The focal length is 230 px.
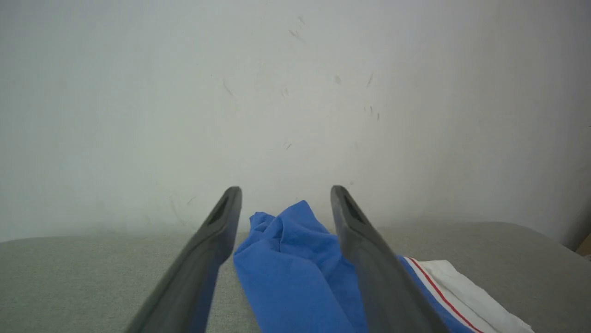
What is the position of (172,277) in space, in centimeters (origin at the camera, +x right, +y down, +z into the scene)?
(-3.2, 3.1, 6.0)

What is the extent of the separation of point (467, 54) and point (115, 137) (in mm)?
671

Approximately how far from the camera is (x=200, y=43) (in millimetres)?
355

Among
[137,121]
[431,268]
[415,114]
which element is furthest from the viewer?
[415,114]

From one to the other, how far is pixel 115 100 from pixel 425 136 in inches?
22.97

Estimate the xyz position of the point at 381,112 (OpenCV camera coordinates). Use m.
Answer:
(0.171, -0.093, 0.446)

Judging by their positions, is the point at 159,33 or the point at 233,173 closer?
the point at 159,33

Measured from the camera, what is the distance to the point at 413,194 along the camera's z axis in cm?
53.5

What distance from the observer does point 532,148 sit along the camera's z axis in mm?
548

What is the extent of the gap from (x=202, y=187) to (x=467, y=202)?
2.100 feet

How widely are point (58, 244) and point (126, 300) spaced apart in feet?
0.690

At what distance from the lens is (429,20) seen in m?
0.402

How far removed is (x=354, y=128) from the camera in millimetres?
448

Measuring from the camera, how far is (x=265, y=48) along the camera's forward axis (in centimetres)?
37.3

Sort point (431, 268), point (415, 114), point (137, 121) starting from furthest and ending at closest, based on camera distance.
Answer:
1. point (415, 114)
2. point (137, 121)
3. point (431, 268)

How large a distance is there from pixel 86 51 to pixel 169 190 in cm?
25.7

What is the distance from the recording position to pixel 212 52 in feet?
1.188

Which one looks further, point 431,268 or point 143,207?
point 143,207

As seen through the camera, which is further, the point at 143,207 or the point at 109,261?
the point at 143,207

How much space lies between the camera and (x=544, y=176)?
1.947 ft

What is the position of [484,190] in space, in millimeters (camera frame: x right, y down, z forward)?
(488, 77, 569)

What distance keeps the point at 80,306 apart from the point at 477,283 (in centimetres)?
51.0

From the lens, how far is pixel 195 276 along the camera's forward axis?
0.200ft
